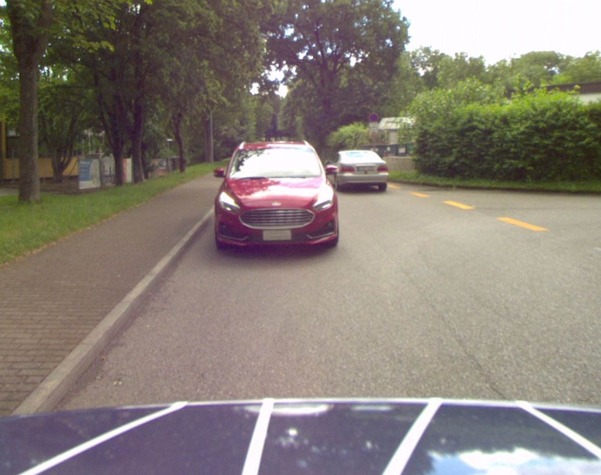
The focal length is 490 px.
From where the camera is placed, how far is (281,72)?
46998 mm

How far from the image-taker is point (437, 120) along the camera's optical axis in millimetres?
19015

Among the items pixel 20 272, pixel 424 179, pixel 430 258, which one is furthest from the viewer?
pixel 424 179

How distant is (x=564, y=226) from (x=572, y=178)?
22.2 feet

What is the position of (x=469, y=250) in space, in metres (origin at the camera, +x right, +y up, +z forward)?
(2.58, -0.17, 7.96)

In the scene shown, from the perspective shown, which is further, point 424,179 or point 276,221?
point 424,179

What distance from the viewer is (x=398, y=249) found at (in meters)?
8.10

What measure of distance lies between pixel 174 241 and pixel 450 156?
12.6 m

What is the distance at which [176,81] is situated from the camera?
15.0 m

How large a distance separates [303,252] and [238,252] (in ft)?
4.32

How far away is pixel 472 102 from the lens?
20.0 meters

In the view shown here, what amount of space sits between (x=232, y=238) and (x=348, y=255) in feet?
6.20

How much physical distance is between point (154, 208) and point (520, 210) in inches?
348

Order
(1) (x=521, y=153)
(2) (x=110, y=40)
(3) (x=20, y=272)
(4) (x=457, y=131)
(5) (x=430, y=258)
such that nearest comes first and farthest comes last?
1. (3) (x=20, y=272)
2. (5) (x=430, y=258)
3. (2) (x=110, y=40)
4. (1) (x=521, y=153)
5. (4) (x=457, y=131)

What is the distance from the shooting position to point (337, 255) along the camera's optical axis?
25.4 feet

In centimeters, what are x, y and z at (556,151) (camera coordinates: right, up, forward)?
(765, 263, 1519)

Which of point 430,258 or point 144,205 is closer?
point 430,258

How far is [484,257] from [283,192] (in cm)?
303

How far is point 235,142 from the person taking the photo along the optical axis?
187 feet

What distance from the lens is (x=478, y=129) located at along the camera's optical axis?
16844 mm

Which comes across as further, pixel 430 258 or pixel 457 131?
pixel 457 131

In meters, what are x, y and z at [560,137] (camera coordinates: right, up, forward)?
(7.69, 3.02, 14.95)

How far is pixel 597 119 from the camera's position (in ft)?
49.4
